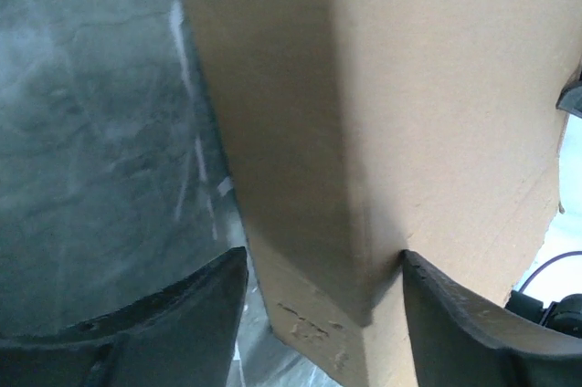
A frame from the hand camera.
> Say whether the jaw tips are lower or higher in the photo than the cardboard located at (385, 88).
Lower.
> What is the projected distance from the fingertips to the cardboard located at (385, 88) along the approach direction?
~0.8cm.
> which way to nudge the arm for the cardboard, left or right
Right.
